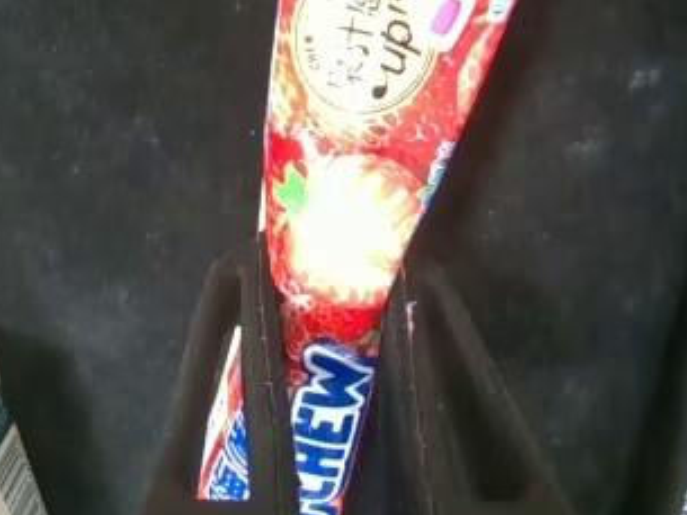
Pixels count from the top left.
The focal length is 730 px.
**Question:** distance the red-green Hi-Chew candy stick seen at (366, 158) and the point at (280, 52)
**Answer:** 1.9 cm.

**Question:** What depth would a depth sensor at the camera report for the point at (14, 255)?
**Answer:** 12.2 cm.

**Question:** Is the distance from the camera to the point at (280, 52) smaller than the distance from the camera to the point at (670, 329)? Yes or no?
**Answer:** Yes.

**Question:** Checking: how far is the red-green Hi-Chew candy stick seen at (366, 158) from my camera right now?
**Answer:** 10.3 cm.

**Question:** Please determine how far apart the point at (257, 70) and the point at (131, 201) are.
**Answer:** 3.0 cm.

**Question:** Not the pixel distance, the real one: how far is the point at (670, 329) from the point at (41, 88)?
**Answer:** 11.1 cm.

